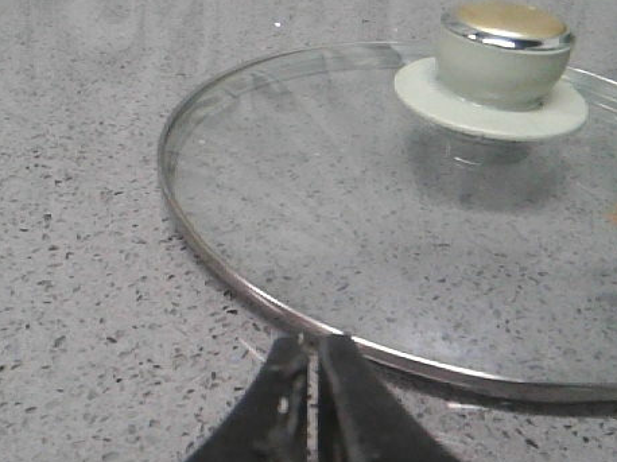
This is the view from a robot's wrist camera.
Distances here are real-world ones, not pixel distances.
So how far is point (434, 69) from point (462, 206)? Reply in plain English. A straight line from point (434, 69) to point (462, 206) would be 0.054 metres long.
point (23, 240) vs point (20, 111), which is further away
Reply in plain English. Looking at point (23, 240) and point (20, 111), the one further back is point (20, 111).
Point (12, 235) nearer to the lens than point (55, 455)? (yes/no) No.
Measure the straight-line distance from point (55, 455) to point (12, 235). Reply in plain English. A string stretched from point (55, 455) to point (12, 235) would measure 0.090 metres.
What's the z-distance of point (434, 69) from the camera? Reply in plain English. The depth of point (434, 69) is 0.255 metres.
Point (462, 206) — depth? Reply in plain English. The picture puts point (462, 206) at a depth of 0.250 metres.
